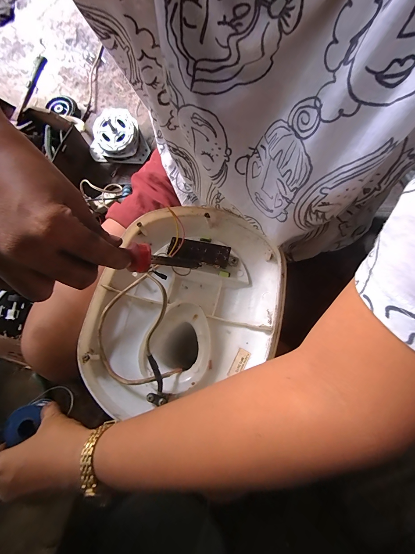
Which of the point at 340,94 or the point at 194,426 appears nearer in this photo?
the point at 340,94

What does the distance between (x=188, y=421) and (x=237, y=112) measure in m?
0.241

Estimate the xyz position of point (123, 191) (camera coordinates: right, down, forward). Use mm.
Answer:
(-238, -243, 703)

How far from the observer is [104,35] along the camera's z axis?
0.821ft

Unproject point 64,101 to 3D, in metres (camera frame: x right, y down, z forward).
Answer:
(-0.465, -0.571, 0.808)

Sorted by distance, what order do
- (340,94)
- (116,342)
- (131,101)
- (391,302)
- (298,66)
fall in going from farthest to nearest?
(131,101) > (116,342) > (298,66) > (340,94) > (391,302)

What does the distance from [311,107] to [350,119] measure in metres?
0.028

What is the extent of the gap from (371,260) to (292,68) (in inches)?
5.57

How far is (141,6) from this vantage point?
0.638ft

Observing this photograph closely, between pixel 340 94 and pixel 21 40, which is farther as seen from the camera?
pixel 21 40

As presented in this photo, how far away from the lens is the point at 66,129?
2.238 ft

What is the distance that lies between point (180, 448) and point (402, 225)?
182 mm

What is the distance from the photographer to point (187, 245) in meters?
0.322

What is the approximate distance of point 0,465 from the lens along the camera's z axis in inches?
9.45

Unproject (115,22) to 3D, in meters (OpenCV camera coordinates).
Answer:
(-0.089, -0.246, 0.240)

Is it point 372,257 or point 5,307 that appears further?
point 5,307

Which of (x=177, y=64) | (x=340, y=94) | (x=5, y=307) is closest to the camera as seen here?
(x=340, y=94)

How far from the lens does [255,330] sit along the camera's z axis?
29.8cm

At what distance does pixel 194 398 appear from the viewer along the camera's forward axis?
0.640 ft

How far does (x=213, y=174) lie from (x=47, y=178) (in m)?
0.155

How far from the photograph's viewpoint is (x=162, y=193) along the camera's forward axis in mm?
385

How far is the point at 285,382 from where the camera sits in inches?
6.12
